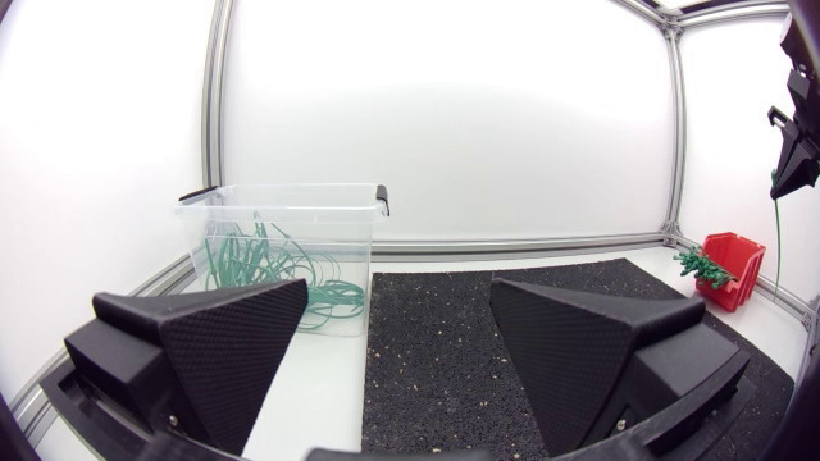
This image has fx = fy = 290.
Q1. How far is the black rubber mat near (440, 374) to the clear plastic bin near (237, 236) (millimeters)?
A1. 276 millimetres

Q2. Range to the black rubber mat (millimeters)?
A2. 269 millimetres

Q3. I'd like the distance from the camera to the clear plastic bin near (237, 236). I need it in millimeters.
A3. 306 millimetres

